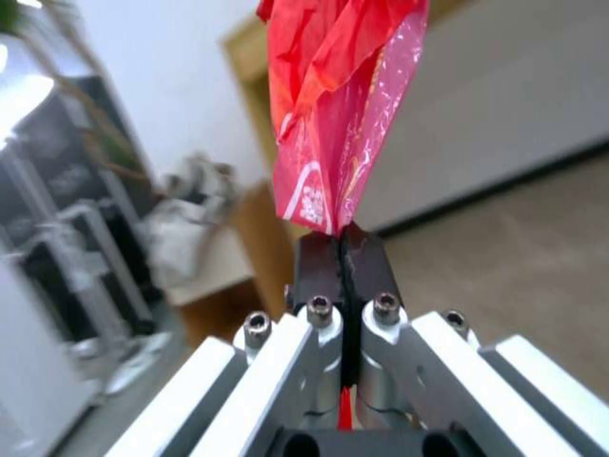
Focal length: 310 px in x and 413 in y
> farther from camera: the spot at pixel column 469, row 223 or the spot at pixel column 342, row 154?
spot at pixel column 469, row 223
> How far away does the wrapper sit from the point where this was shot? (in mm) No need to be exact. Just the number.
114
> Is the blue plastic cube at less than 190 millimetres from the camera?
not in the image
